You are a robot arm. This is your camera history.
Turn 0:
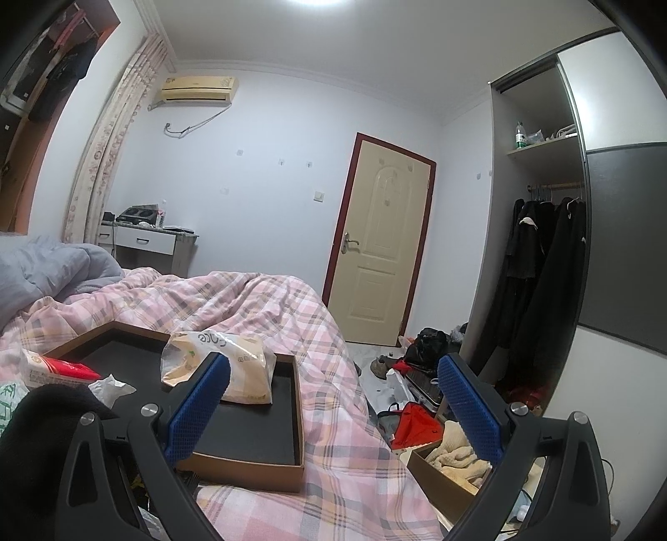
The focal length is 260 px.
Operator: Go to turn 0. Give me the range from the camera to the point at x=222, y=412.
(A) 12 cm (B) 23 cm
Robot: B
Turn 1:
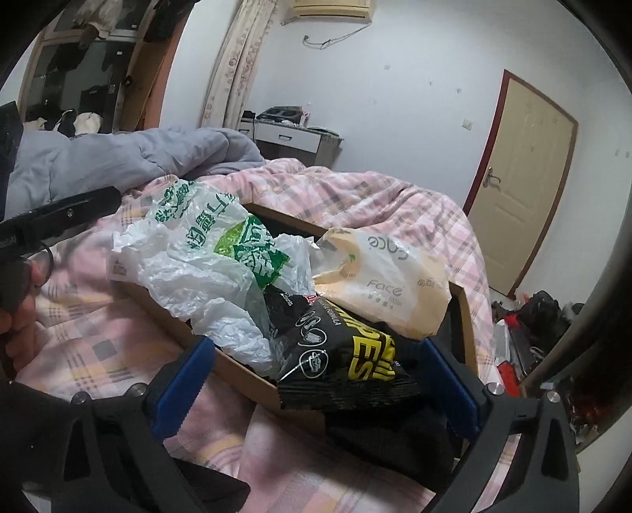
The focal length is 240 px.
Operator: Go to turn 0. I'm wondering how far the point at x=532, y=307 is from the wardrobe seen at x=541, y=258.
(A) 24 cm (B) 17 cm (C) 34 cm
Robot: A
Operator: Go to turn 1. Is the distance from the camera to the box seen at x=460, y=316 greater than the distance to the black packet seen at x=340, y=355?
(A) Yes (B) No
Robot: A
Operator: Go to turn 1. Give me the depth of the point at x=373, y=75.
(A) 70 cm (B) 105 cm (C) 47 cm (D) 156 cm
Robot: D
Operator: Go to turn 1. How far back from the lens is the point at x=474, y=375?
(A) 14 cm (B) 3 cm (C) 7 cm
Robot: C
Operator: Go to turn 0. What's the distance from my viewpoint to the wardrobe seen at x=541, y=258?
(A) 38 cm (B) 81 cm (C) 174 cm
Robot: B
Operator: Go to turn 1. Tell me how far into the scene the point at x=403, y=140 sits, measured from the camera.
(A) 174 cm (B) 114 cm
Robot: A
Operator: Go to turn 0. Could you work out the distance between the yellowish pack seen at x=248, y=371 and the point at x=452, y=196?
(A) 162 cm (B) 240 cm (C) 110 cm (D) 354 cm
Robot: B
